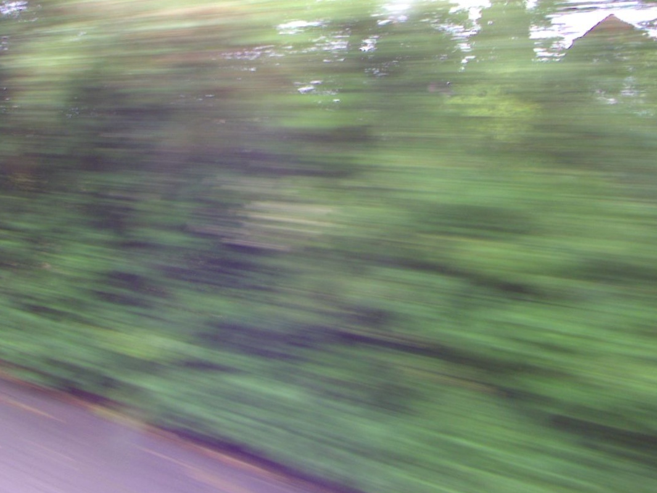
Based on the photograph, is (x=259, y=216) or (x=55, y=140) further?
(x=55, y=140)

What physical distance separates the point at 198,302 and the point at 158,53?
148 centimetres

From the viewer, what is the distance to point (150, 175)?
168 inches

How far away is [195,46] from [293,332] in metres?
1.84

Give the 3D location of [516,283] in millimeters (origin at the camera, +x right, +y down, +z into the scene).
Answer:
(1015, 194, 3522)

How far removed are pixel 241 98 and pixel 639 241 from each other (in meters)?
2.10

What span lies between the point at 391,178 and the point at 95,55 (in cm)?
190

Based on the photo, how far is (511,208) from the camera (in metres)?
3.60

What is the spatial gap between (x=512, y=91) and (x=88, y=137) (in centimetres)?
303

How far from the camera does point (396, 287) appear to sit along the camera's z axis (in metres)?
3.50

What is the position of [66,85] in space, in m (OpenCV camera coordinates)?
(-1.64, -0.97, 3.63)

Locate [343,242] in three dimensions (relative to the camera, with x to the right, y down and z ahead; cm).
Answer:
(8, -2, 363)

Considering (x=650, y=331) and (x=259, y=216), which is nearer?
(x=650, y=331)

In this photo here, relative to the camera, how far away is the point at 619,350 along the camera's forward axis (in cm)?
335

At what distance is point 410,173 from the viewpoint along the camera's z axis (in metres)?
3.44

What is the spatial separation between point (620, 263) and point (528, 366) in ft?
2.25

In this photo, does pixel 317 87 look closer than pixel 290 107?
No

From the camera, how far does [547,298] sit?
12.5ft

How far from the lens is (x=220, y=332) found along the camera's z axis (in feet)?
15.4

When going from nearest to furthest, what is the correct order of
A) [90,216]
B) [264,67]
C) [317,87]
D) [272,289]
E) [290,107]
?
[264,67]
[290,107]
[272,289]
[317,87]
[90,216]

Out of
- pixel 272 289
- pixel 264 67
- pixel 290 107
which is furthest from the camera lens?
pixel 272 289

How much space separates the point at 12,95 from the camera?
4255mm

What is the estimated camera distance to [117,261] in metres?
4.60
